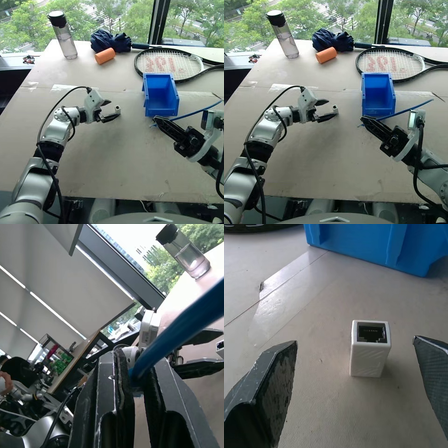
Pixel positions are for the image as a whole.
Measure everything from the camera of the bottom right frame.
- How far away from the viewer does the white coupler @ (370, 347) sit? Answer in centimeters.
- 9.9 centimeters
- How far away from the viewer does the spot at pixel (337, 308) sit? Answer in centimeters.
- 17.2 centimeters
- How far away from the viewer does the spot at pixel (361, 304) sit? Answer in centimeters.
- 17.6 centimeters
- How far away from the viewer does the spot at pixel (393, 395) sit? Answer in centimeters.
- 11.5 centimeters
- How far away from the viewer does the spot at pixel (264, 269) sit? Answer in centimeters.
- 22.6 centimeters
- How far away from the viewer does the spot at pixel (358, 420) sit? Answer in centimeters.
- 10.7 centimeters
